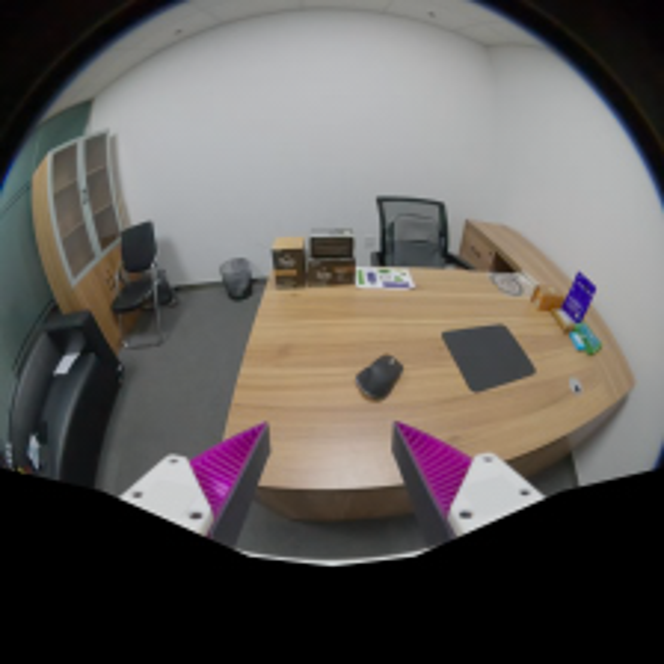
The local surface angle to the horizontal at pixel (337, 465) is 0°.
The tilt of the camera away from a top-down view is 47°.
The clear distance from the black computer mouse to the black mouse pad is 154 mm.
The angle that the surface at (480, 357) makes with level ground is 0°.
